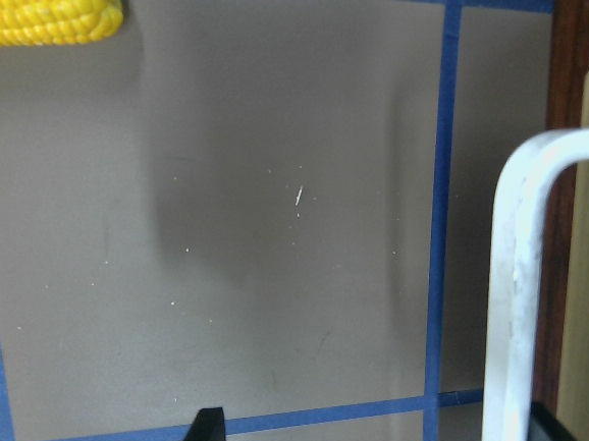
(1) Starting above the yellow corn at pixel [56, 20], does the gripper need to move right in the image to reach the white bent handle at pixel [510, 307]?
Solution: yes
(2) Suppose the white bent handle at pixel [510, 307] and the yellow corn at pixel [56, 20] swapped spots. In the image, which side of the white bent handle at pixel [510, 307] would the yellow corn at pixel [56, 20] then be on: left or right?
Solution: right
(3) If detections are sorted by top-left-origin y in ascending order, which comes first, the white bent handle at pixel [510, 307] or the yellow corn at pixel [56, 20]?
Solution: the yellow corn
